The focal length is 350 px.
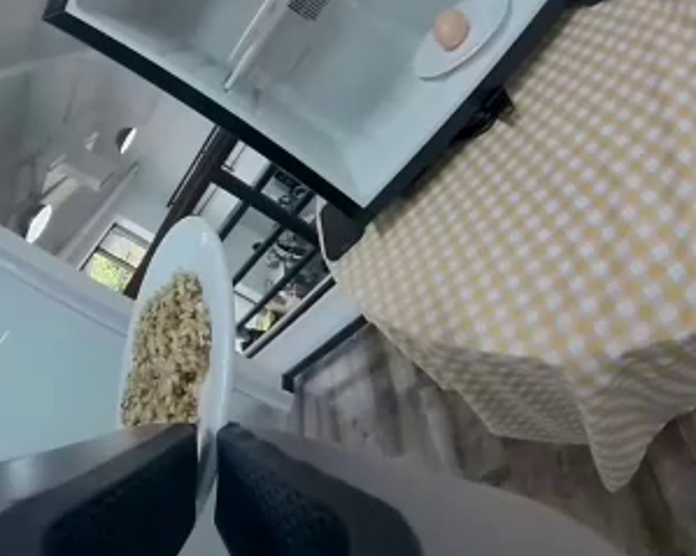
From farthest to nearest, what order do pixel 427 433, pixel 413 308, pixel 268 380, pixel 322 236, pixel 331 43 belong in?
pixel 268 380 > pixel 427 433 > pixel 322 236 > pixel 331 43 > pixel 413 308

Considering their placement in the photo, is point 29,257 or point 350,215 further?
point 29,257

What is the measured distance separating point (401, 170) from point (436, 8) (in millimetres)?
300

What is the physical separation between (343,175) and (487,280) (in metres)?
0.207

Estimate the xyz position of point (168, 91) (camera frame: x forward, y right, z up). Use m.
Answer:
(0.313, -0.178, 0.203)

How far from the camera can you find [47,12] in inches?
8.65

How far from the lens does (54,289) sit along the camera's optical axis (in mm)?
1138

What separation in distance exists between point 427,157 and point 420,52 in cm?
17.8

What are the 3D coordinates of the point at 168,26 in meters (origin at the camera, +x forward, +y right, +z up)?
(0.389, -0.226, 0.366)

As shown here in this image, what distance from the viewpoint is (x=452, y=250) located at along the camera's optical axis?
400 mm

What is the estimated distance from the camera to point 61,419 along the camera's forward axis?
0.918 m

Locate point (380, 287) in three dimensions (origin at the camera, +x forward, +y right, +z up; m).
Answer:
(0.464, 0.041, -0.012)

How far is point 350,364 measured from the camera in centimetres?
163.5

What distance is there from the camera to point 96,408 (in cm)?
104.5

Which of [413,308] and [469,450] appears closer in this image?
[413,308]

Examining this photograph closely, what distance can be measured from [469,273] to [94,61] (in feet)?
15.277

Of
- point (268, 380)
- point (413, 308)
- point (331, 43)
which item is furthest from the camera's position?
point (268, 380)

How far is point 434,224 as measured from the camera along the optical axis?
1.444 feet

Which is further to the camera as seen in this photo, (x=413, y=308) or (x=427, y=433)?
(x=427, y=433)

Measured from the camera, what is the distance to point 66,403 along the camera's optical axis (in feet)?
3.151

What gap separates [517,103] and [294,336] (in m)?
1.683

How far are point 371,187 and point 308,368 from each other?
5.080ft

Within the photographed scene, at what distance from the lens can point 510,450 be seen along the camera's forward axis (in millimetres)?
932
